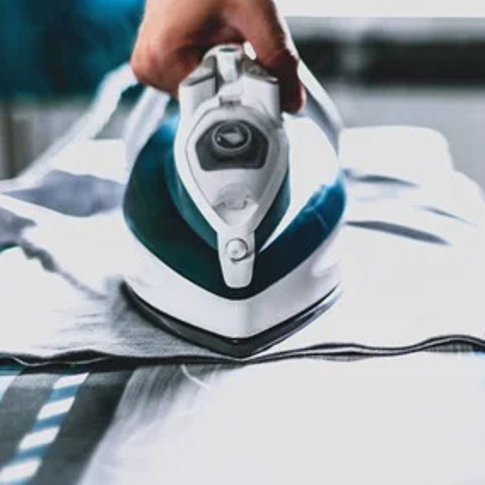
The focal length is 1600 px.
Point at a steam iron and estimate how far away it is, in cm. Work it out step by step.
Position in the image: (233, 209)
Edge pixels: (233, 45), (233, 356)
Span in the image = 356 - 45 = 311 px
True span ≈ 16.8 cm
Depth = focal length × true span / span in the image = 1600 × 16.8 / 311 = 86.4 cm
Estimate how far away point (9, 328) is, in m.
0.85
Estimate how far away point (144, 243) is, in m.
0.88
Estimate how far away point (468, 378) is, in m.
0.80
